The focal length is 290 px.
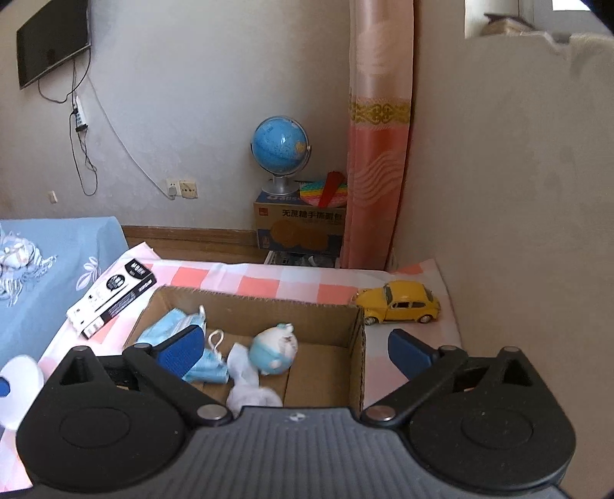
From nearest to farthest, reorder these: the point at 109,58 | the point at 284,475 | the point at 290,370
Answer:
the point at 284,475 → the point at 290,370 → the point at 109,58

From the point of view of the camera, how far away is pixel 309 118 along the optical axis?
0.99 metres

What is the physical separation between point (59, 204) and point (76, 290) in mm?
1310

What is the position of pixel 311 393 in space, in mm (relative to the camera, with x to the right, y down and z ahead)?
(13, 132, 267)

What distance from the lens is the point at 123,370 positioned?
0.262 ft

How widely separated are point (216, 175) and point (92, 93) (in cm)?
82.5

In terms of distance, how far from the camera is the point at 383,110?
0.58 m

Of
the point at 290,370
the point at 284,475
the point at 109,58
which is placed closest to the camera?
the point at 284,475

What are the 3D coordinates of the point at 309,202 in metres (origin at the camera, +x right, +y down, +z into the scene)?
(0.038, -0.207, 0.964)

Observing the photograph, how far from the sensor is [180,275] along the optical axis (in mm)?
416

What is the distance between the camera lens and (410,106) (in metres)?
0.57

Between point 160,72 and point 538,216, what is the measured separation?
51.31 inches

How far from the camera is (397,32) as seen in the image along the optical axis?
0.45 metres

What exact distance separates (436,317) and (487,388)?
29.7 cm

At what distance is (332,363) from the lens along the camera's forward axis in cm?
29.4

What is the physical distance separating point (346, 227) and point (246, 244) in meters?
0.67

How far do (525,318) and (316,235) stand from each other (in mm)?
854

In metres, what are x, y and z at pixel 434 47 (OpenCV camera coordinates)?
(0.261, -0.411, 0.385)

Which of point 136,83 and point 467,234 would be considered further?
point 136,83

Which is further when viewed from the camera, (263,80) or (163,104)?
(163,104)

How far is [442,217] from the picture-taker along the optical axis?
43.0 centimetres

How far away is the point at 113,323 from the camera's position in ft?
1.13

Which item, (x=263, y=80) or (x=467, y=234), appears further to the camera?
(x=263, y=80)
